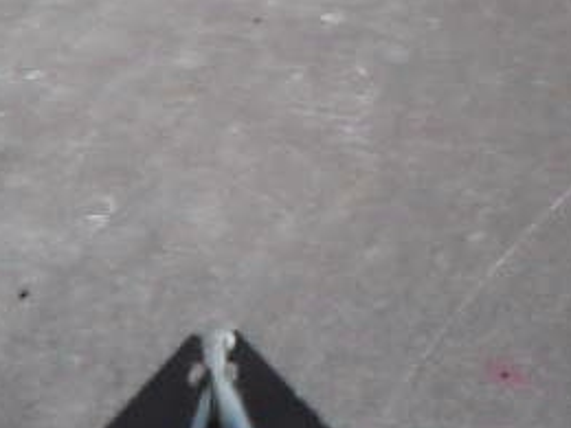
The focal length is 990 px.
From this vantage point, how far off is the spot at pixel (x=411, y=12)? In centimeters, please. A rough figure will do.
53cm

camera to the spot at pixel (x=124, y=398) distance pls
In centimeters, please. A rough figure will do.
30cm

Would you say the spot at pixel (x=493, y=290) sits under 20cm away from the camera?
Nope

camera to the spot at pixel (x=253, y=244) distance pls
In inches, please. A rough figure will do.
14in

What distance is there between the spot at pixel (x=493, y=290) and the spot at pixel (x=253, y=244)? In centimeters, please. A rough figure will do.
8cm

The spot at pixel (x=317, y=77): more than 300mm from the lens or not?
Yep

